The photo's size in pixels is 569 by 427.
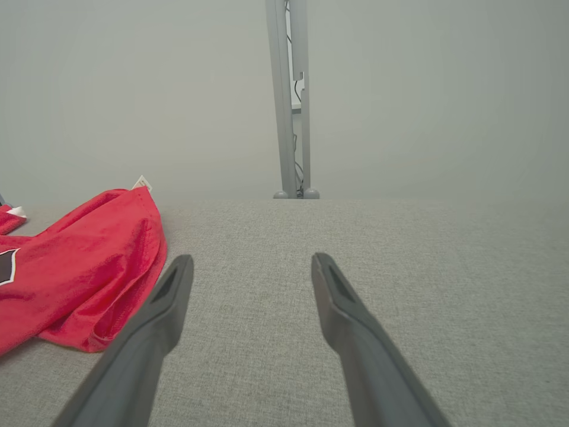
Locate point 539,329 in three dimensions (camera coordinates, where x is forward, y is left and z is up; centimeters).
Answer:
(20.8, -17.4, -8.0)

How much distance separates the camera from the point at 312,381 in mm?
176

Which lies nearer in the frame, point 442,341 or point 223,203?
point 442,341

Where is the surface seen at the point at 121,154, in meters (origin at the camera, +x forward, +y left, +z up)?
(0.744, 0.439, 0.160)

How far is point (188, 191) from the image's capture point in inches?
30.50

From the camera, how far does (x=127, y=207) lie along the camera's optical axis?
1.049 ft

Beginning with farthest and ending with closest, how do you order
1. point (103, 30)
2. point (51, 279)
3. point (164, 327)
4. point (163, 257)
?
1. point (103, 30)
2. point (163, 257)
3. point (51, 279)
4. point (164, 327)

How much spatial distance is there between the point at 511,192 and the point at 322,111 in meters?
0.451

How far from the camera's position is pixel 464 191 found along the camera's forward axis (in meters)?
0.705

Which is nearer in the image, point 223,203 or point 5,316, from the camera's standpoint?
point 5,316

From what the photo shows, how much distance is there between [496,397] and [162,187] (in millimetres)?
784

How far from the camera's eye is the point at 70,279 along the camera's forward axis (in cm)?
21.8

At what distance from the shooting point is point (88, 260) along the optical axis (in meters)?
0.236

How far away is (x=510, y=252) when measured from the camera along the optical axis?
0.942 feet

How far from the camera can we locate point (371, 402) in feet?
0.203

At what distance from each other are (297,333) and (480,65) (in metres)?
0.637

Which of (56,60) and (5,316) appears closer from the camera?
(5,316)

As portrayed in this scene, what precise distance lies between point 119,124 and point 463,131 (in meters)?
0.788

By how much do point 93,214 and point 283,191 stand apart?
0.499m

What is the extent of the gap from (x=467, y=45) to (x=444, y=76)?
0.058 m

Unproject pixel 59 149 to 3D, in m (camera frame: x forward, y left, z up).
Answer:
(0.754, 0.632, 0.184)

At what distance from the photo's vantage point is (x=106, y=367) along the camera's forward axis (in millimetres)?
55

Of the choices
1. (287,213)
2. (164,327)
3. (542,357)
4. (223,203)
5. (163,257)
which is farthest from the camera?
(223,203)
